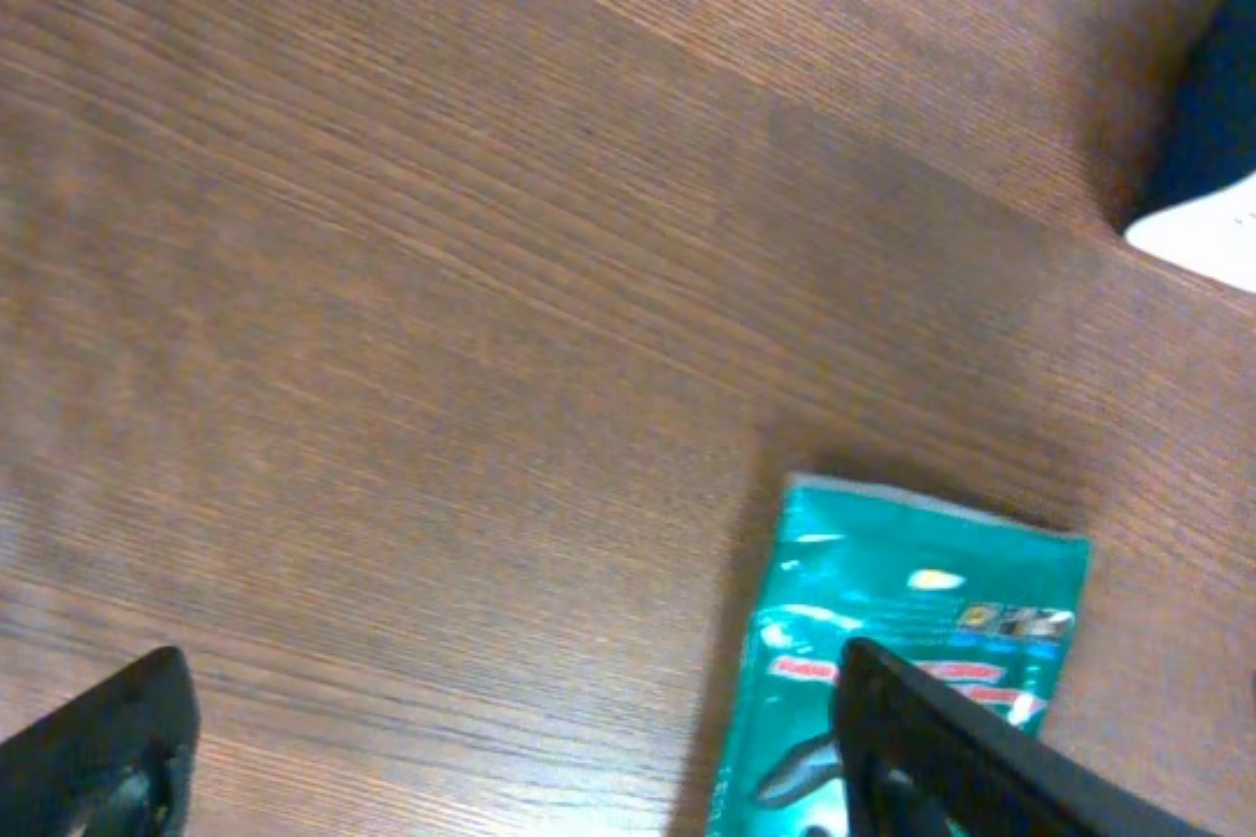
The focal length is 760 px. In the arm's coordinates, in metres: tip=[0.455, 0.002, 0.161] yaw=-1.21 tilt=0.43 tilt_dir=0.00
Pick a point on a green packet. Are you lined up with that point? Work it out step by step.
Green packet: pixel (905, 570)
Spot straight below the gripper: (438, 486)
Offset right in the picture ≈ 0.177 m
Offset up in the picture ≈ -0.035 m
Picture right, in the arm's axes = (cos(yaw), sin(yaw)) = (cos(-1.21), sin(-1.21)) = (0.353, -0.936)
Picture up, in the arm's axes = (-sin(yaw), cos(yaw)) = (0.936, 0.353)
Move = offset right × picture right + offset up × picture up = 0.177 × (0.353, -0.936) + (-0.035) × (0.936, 0.353) = (0.030, -0.178) m
Target = tip + move = (0.455, 0.002) + (0.030, -0.178) = (0.485, -0.176) m
Length of the move = √(0.030² + (-0.178)²) = 0.181 m
Lined up (within 0.02 m)? 0.181 ≥ 0.02, so no
